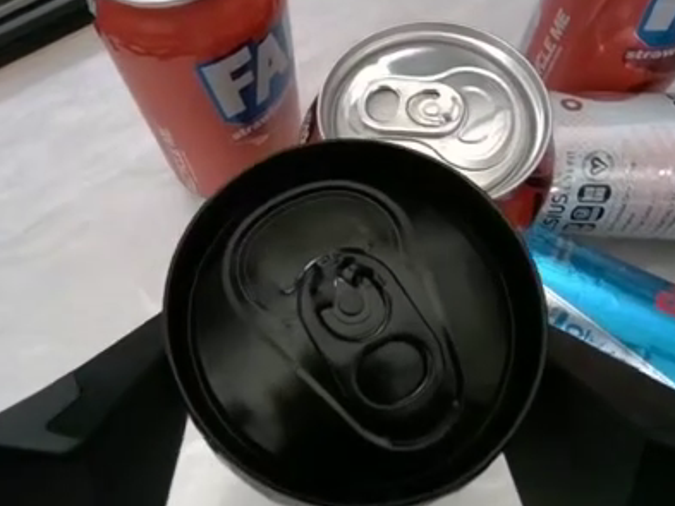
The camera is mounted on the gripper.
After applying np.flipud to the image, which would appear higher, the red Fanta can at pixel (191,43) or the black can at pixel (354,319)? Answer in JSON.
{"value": "the black can"}

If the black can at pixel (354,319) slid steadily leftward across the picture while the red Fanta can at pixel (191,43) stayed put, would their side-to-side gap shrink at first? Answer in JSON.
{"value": "yes"}

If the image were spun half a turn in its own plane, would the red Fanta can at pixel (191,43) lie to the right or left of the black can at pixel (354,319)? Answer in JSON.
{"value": "right"}

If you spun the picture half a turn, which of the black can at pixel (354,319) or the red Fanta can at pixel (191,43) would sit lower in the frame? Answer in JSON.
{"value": "the red Fanta can"}

